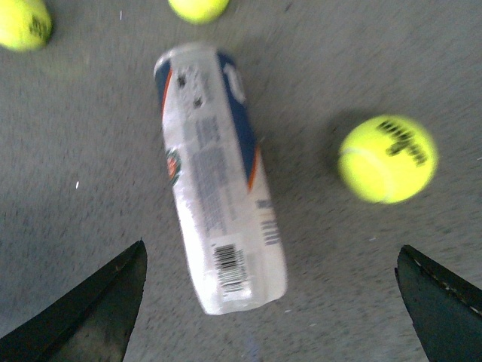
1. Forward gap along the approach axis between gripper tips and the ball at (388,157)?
Approximately 10 centimeters
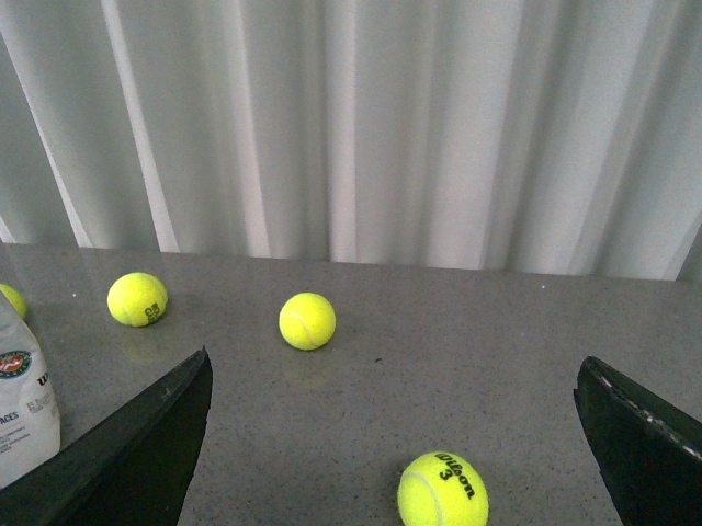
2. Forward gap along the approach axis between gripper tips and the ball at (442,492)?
Approximately 11 centimeters
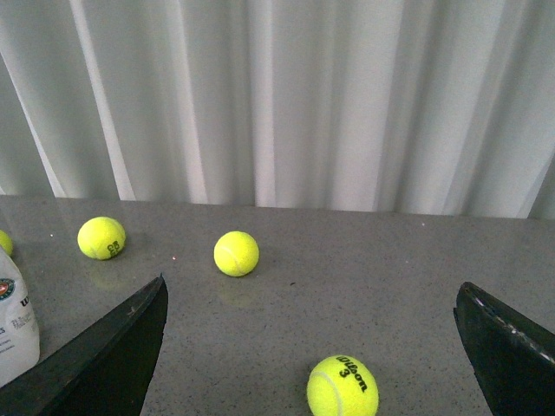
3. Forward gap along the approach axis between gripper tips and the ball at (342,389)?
Approximately 11 centimeters
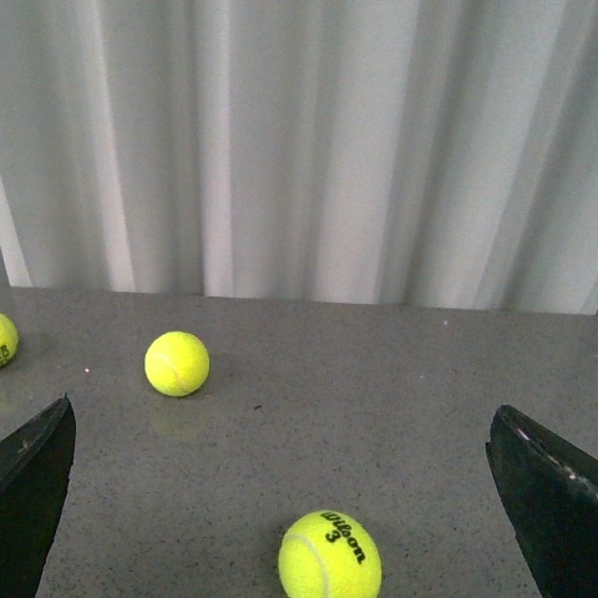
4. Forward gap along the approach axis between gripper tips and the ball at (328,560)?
Approximately 11 centimeters
